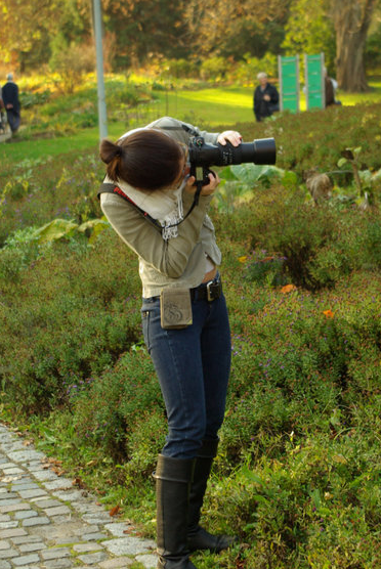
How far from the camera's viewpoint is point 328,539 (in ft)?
10.7

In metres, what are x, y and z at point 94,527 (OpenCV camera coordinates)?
(-0.49, 1.24, 4.34)

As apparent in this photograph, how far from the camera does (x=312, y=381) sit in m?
4.64

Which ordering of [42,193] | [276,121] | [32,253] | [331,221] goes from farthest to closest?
[276,121] → [42,193] → [32,253] → [331,221]

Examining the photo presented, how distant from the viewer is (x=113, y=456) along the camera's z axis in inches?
197

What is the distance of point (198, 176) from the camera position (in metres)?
3.45

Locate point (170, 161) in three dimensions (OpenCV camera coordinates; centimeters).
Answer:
(-7, -46, 316)

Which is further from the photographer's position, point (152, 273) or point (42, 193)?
point (42, 193)

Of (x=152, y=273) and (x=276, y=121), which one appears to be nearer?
(x=152, y=273)

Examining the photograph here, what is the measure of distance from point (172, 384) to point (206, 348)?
27 centimetres

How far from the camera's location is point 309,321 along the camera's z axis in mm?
5058

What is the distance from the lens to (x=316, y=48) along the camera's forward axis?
38.0 metres

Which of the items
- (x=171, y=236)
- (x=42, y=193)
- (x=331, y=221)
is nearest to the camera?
(x=171, y=236)

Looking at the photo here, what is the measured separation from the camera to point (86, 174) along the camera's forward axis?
39.6 ft

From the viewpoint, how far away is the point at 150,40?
49140 mm

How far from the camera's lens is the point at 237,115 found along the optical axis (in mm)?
26441

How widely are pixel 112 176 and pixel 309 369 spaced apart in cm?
195

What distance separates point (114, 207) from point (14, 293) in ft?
14.5

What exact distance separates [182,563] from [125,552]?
0.59 metres

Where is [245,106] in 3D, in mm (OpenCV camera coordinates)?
(1880, -6097, 29410)

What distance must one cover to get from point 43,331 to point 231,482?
270 centimetres

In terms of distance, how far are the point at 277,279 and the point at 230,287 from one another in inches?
27.6

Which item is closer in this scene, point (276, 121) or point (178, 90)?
point (276, 121)
